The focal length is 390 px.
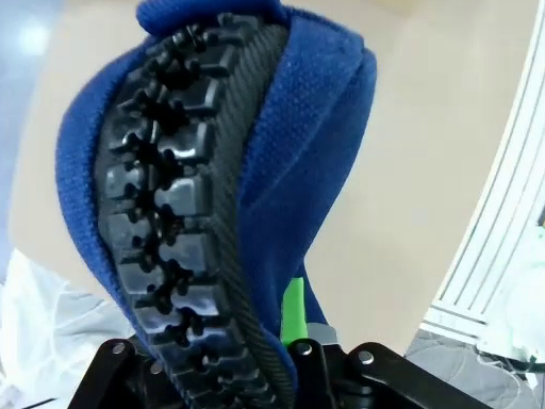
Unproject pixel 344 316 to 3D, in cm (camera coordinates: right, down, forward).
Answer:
(9.0, 14.1, 46.4)

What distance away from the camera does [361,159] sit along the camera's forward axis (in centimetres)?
42.7

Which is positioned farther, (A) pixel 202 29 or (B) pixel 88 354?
(B) pixel 88 354

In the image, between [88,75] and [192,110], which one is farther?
[88,75]

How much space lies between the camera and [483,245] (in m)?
0.56

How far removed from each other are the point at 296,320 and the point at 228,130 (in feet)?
0.23

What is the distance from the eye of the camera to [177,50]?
0.07 m

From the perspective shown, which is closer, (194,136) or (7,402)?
(194,136)

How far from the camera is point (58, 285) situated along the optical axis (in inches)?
29.16

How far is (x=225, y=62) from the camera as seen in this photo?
6.7cm

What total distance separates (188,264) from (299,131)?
35mm

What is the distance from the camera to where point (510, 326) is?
566mm

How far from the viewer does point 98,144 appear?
0.07m

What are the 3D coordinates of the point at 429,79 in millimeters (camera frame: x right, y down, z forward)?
(180, -143, 401)

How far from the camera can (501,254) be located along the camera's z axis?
563mm

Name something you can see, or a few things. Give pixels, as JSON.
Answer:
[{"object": "pouch", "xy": [308, 149]}]

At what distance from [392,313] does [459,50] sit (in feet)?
1.09
